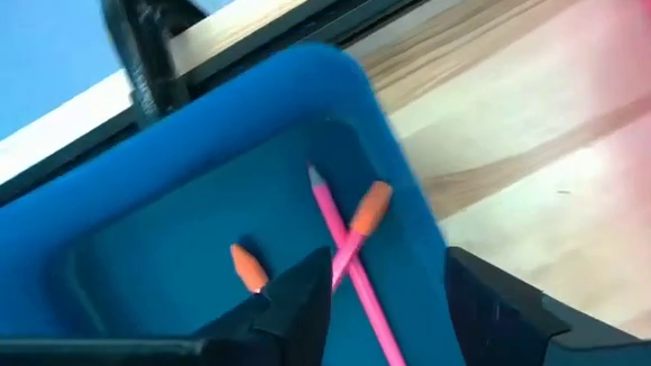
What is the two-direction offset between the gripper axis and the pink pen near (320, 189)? 0.030 m left, 0.001 m up
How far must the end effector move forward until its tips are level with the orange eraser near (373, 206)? 0.062 m
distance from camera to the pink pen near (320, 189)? 0.176 m
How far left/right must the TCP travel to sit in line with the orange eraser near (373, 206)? 0.005 m left
